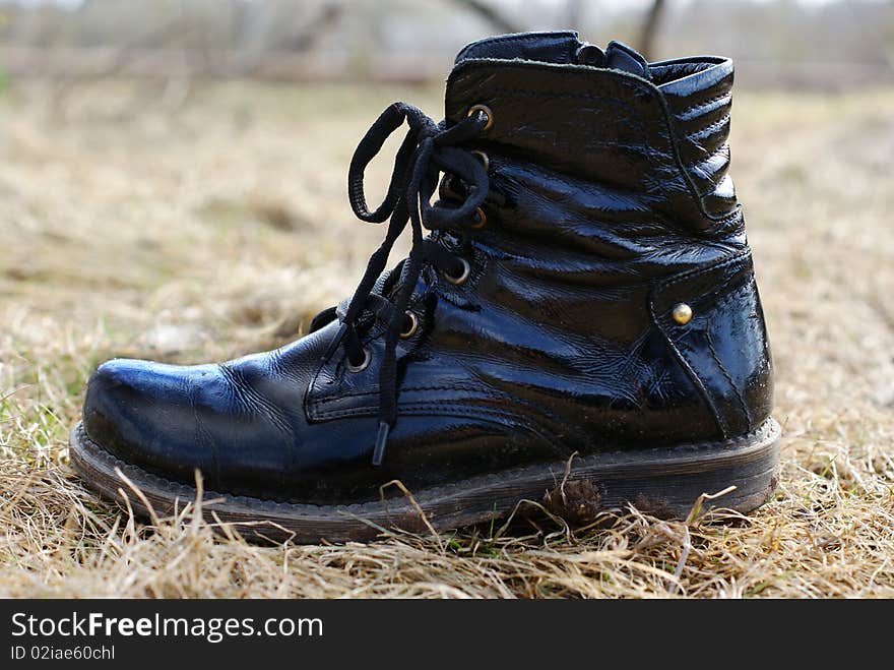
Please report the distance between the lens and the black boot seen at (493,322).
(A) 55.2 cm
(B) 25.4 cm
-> (A) 55.2 cm
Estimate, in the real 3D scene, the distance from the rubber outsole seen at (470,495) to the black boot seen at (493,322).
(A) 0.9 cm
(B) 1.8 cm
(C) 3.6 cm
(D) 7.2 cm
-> (D) 7.2 cm
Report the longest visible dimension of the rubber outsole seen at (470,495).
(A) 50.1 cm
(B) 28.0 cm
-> (B) 28.0 cm
